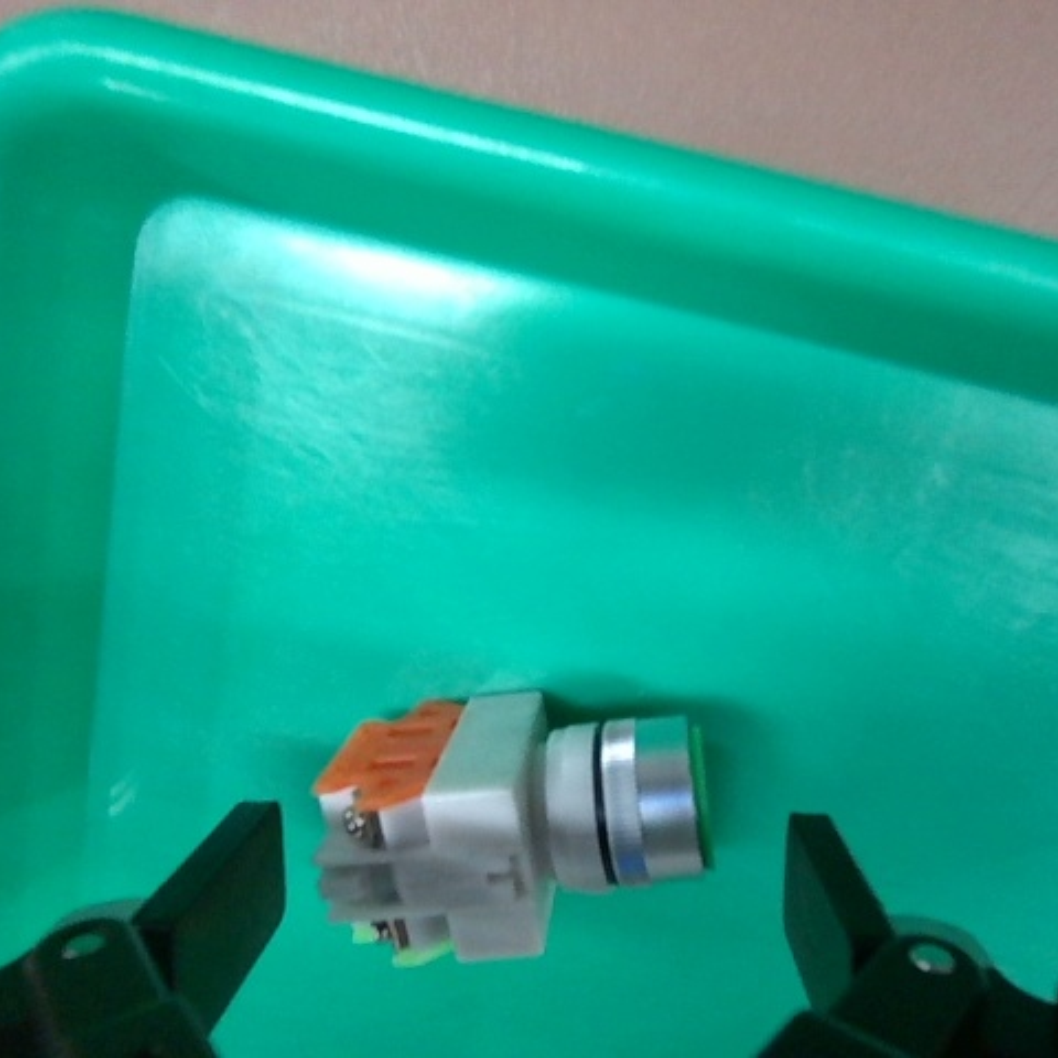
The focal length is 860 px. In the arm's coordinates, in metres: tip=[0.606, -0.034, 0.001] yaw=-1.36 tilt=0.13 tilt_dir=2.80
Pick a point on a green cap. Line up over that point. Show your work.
Green cap: pixel (702, 796)
Spot straight below the gripper: (535, 861)
Error right in the image: about 0.030 m
Error up in the image: about 0.024 m
Image right, in the arm's axes = (cos(yaw), sin(yaw)) = (cos(-1.36), sin(-1.36)) = (0.209, -0.978)
Image up, in the arm's axes = (-sin(yaw), cos(yaw)) = (0.978, 0.209)
Move = error right * image right + error up * image up = 0.030 * (0.209, -0.978) + 0.024 * (0.978, 0.209) = (0.030, -0.024) m
Goal = tip + move = (0.606, -0.034) + (0.030, -0.024) = (0.636, -0.058) m
Length of the move = sqrt(0.030^2 + (-0.024)^2) = 0.038 m
Lined up before moving (within 0.02 m)? 0.038 >= 0.02, so no
